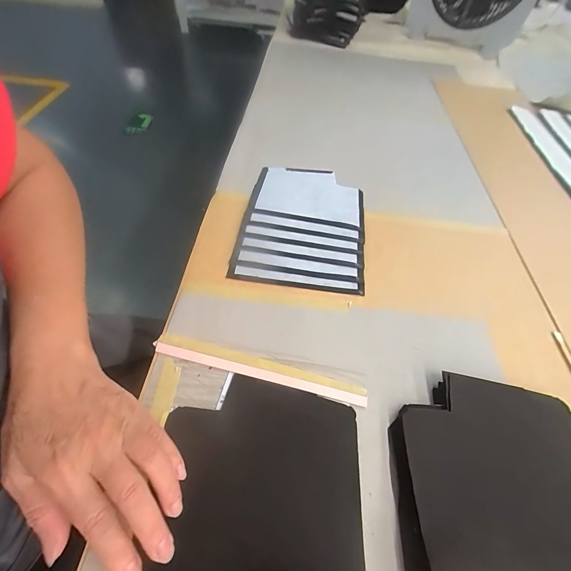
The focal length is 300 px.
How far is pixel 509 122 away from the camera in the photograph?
2.832 ft

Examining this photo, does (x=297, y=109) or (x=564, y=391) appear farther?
(x=297, y=109)

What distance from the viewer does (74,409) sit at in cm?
21.8

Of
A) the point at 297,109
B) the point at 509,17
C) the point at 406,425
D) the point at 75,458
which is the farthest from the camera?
the point at 297,109

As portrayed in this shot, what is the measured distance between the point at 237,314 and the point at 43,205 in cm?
21.7

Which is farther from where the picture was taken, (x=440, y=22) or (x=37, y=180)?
(x=440, y=22)

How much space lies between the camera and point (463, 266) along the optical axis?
53.0 centimetres

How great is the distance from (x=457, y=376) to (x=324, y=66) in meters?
0.97

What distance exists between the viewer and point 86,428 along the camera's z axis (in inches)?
8.36

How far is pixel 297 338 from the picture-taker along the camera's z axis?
0.33 m

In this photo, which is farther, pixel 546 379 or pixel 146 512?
pixel 546 379

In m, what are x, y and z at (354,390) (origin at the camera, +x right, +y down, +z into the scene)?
(0.069, 0.105, 0.302)

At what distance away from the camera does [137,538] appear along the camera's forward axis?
20.4 cm

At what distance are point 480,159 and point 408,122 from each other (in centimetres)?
30.0

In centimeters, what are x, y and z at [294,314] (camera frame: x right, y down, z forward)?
(1.0, 3.4, 35.2)

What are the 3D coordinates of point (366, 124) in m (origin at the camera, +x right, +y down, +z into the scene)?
(0.295, -0.587, 1.101)

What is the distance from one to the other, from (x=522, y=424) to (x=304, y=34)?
43.73 inches

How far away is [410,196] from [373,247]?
0.71 m

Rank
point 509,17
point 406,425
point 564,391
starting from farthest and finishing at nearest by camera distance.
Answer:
point 509,17 > point 564,391 > point 406,425

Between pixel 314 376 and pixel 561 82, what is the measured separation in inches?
50.56

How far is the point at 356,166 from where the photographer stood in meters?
1.26

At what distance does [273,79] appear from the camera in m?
1.08

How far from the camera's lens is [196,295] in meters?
0.35
